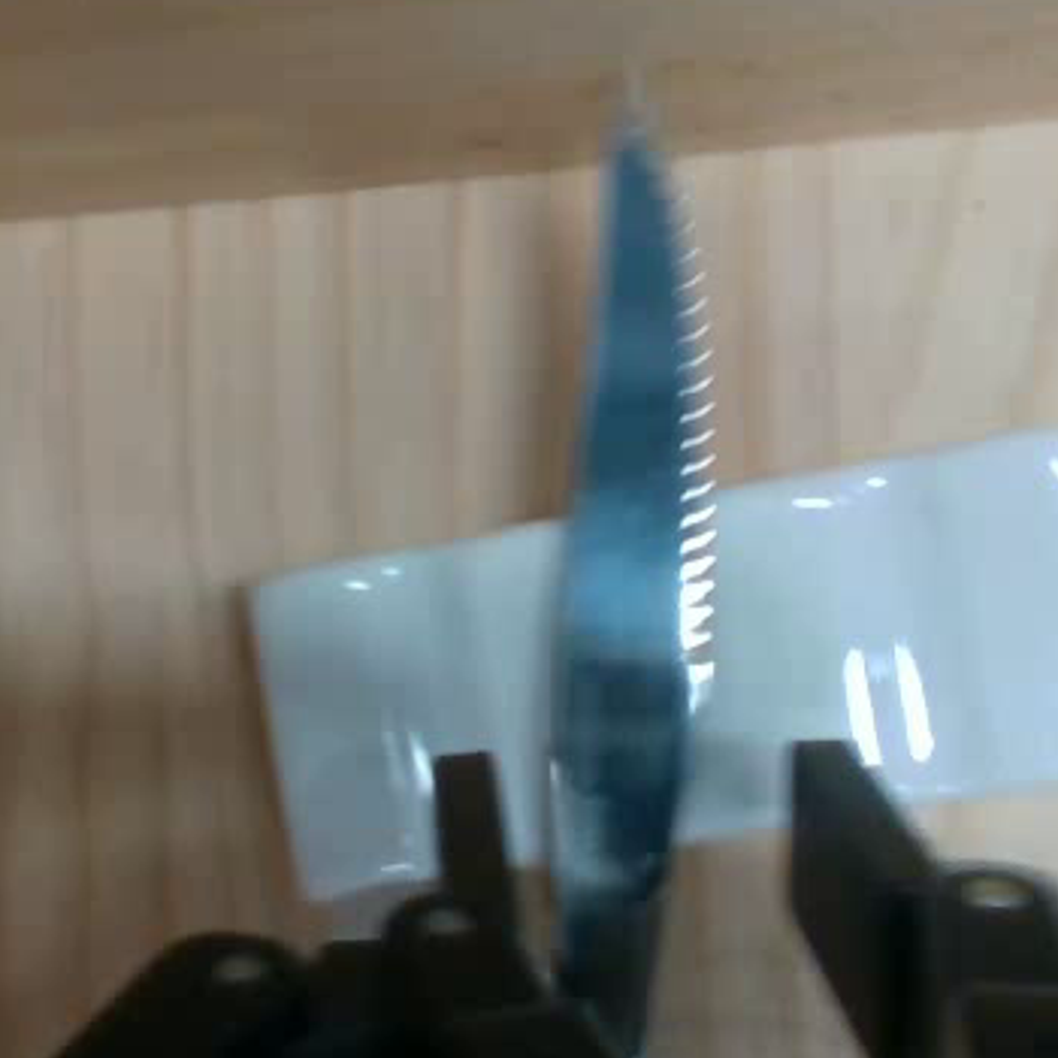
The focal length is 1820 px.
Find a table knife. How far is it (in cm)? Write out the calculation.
Location: (630, 488)
Edge pixels: (558, 595), (709, 598)
Apparent span = sqrt((709 - 558)^2 + (598 - 595)^2) = 151 px
Physical span ≈ 1.9 cm
Distance from the camera = focal length * physical span / apparent span = 1820 * 1.9 / 151 = 22.9 cm
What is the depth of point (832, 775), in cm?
18.3
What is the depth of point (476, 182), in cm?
26.7
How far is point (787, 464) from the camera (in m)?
0.26
